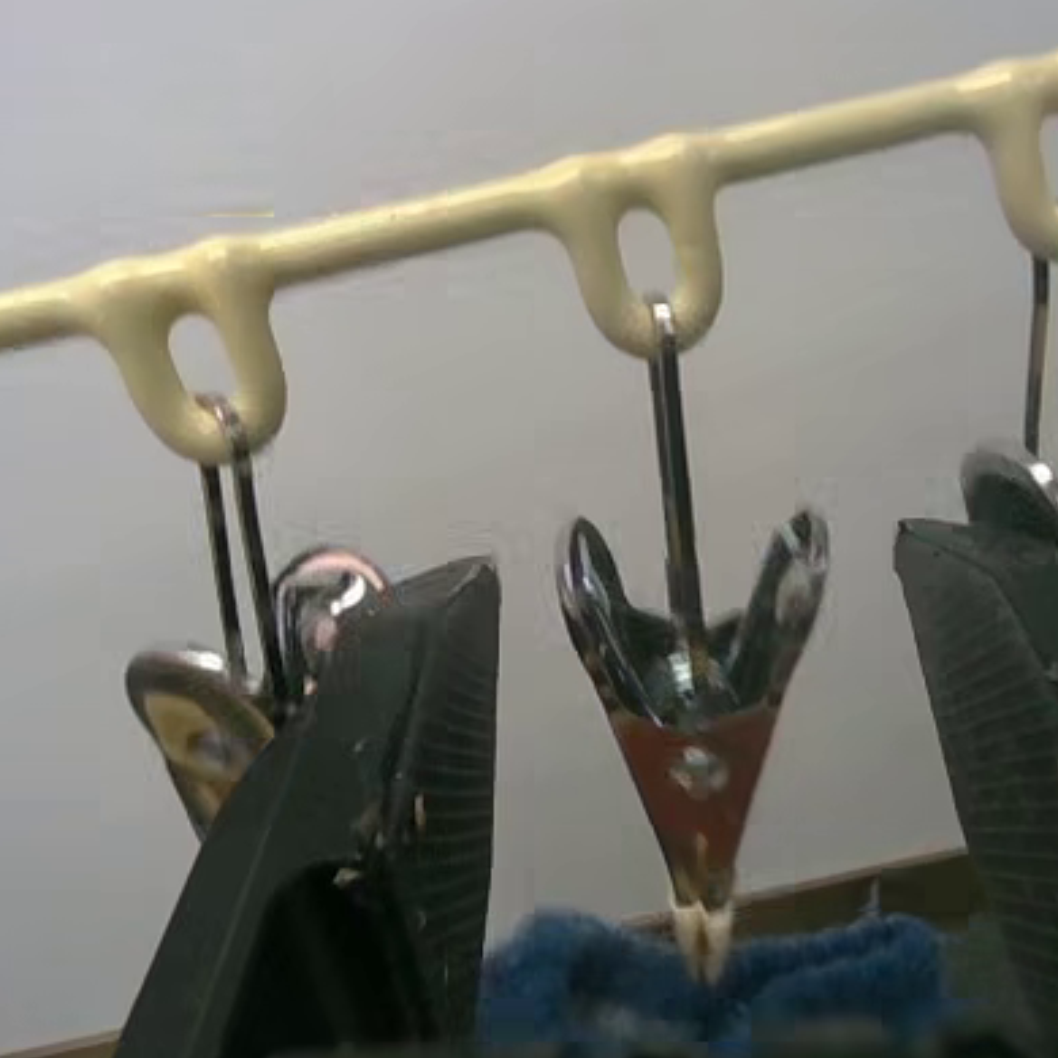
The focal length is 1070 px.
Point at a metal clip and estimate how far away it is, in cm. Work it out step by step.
Position in the image: (690, 690)
Opposite edges: (562, 606), (793, 667)
Apparent size = sqrt((793 - 562)**2 + (667 - 606)**2) = 239 px
True size ~ 2.5 cm
Distance from the camera = focal length * true size / apparent size = 1070 * 2.5 / 239 = 11.2 cm
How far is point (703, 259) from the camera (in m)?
0.135
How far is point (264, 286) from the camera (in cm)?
11.7
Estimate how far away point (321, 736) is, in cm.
7.4
